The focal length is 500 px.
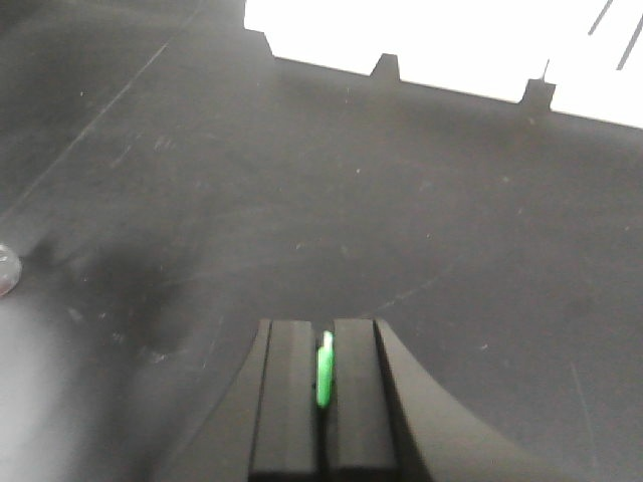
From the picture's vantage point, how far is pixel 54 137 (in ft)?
1.873

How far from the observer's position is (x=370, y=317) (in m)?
0.399

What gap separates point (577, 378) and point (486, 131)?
247 millimetres

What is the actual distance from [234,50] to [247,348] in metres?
0.395

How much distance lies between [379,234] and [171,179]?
0.737ft

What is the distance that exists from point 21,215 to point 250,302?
10.68 inches

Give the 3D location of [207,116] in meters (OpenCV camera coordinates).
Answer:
(-0.129, -0.122, 0.559)

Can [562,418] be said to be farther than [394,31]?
No

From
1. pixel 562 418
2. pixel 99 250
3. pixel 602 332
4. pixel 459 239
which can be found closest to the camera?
pixel 562 418

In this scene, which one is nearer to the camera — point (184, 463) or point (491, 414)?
point (184, 463)

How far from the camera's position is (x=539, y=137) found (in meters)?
0.483

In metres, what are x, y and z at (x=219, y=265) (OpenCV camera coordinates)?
(-0.092, 0.036, 0.444)

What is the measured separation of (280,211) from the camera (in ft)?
1.543

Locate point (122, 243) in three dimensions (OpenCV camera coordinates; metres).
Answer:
(-0.190, 0.017, 0.472)

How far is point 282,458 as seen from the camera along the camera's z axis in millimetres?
71

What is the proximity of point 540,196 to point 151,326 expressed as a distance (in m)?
0.356

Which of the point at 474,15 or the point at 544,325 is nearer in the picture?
the point at 544,325

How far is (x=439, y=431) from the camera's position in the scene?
7.1 cm

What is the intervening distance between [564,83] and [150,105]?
43.9 centimetres

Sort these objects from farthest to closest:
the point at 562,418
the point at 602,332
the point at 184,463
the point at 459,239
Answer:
the point at 459,239 → the point at 602,332 → the point at 562,418 → the point at 184,463

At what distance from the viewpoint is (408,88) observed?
54.5 cm

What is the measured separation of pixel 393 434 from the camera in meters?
0.080

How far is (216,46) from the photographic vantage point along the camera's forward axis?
63.5 cm
